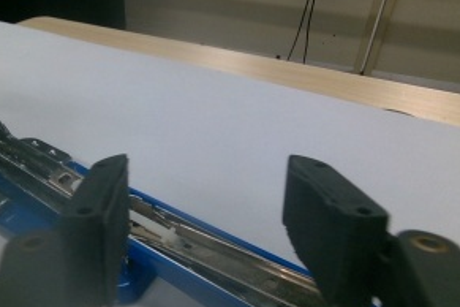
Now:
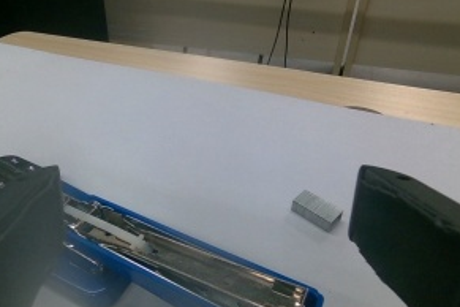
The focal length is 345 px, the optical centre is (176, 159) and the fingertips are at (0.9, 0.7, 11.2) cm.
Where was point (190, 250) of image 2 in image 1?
[227, 248]
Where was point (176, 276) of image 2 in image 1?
[211, 274]
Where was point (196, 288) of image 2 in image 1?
[233, 289]
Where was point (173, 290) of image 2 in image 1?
[208, 289]
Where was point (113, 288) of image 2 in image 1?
[137, 283]
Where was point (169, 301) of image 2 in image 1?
[200, 300]
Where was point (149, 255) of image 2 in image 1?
[181, 250]
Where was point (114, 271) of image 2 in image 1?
[139, 264]
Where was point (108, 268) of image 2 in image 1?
[133, 261]
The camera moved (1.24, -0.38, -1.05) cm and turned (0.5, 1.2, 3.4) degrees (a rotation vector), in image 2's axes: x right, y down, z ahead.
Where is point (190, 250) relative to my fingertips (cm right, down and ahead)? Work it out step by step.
In image 1: (227, 248)
Lens distortion: small
With the camera's turn undone = (227, 248) rotated by (-0.5, -1.2, -3.4) degrees = (225, 248)
Shift in x = 225 - 190 = 35 px
Pixels from centre = 225 - 176 = 49 px
Depth = (focal length · move right - pixels from centre · move ahead) / shift = (345 · 1.24 - 49 · (-1.05)) / 35 = (427.8 - (-51.45)) / 35 = 479.25 / 35 = 13.7 cm
Right of the camera = (x - centre x) · depth / focal length = (190 - 176) · 13.7 / 345 = 0.6 cm
Down from the camera = (y - centre y) · depth / focal length = (250 - 159) · 13.7 / 345 = 3.6 cm
Offset = (right, down, depth) - fingertips = (0.6, 3.6, 13.7) - (0.9, 0.7, 11.2) = (-0.3, 2.9, 2.5) cm
Would the fingertips close on that exact spot? no
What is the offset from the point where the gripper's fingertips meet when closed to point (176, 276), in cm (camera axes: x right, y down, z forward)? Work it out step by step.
In image 1: (211, 274)
Lens distortion: small
With the camera's turn undone = (211, 274) rotated by (-0.5, -1.2, -3.4) degrees = (211, 275)
Shift in x = 211 - 176 = 35 px
Pixels from centre = 211 - 176 = 35 px
Depth = (focal length · move right - pixels from centre · move ahead) / shift = (345 · 1.24 - 35 · (-1.05)) / 35 = (427.8 - (-36.75)) / 35 = 464.55 / 35 = 13.3 cm
Right of the camera = (x - centre x) · depth / focal length = (176 - 176) · 13.3 / 345 = 0.0 cm
Down from the camera = (y - centre y) · depth / focal length = (276 - 159) · 13.3 / 345 = 4.5 cm
Offset = (right, down, depth) - fingertips = (0.0, 4.5, 13.3) - (0.9, 0.7, 11.2) = (-0.9, 3.8, 2.1) cm
Would the fingertips close on that exact spot? no
